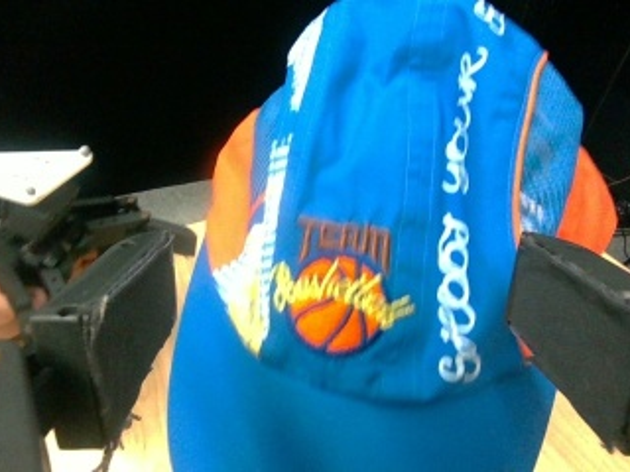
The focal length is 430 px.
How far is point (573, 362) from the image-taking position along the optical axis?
80mm

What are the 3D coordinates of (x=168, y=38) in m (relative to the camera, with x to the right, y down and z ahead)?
(-0.351, -0.474, 1.005)

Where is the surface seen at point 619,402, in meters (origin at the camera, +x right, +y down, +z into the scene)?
(0.048, 0.027, 0.070)

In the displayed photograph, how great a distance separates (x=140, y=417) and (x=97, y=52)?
93.8 centimetres

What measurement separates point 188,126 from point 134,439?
1.026 metres

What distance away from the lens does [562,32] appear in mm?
1205

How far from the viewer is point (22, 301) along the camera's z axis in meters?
0.257

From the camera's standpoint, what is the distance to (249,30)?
107.0 centimetres

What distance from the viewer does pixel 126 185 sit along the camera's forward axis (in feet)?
4.085

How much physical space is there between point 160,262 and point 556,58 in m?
1.461

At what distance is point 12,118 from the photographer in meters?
0.992

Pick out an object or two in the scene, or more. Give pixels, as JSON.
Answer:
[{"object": "cap", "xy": [394, 244]}]

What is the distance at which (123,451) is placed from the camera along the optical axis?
0.966 feet

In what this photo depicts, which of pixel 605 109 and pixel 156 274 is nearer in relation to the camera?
pixel 156 274

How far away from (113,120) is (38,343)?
118.3cm

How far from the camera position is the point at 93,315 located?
0.064 metres

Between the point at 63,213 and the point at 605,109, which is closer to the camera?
the point at 63,213

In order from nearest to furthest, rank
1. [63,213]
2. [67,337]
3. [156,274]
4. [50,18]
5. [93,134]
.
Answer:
[67,337] → [156,274] → [63,213] → [50,18] → [93,134]
